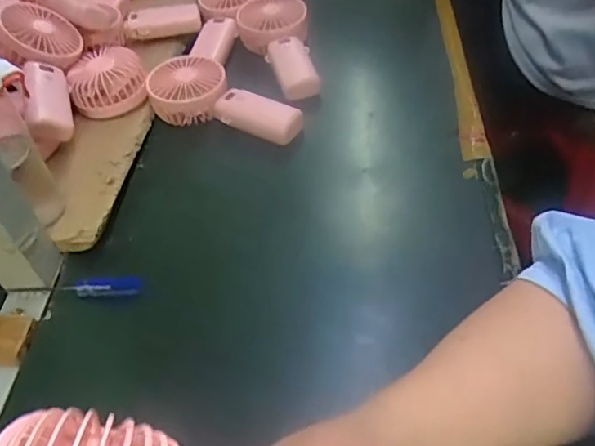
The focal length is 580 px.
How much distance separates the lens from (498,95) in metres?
1.116

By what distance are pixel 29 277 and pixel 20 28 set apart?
28.6 cm

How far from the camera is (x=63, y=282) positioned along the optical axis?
50.0cm

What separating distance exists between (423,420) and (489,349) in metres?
0.063

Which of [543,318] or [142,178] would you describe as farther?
[142,178]

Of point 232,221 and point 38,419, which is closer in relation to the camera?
point 38,419

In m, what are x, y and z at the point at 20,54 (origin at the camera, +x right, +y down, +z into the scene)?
(-0.287, -0.175, 0.601)

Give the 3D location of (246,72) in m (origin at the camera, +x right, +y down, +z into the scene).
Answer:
(-0.067, -0.197, 0.760)

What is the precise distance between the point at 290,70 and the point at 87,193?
266mm

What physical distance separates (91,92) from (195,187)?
0.163 meters

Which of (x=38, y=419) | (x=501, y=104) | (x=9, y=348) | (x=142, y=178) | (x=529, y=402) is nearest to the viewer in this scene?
(x=38, y=419)

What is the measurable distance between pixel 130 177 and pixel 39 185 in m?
0.099

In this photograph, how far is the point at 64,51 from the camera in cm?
62.5

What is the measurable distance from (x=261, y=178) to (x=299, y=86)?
149 mm

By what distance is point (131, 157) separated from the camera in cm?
59.3

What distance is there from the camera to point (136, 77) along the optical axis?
0.634 metres

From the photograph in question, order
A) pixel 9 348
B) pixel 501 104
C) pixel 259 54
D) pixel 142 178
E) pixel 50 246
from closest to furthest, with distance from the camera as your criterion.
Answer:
pixel 9 348
pixel 50 246
pixel 142 178
pixel 259 54
pixel 501 104

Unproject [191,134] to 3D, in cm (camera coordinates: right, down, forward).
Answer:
(-11.4, -9.5, 62.4)

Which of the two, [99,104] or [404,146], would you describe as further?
[99,104]

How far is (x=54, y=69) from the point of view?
61.2 cm

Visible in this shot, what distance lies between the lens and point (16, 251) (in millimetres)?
466

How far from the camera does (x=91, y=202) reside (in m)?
0.549

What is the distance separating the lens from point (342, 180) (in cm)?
55.5
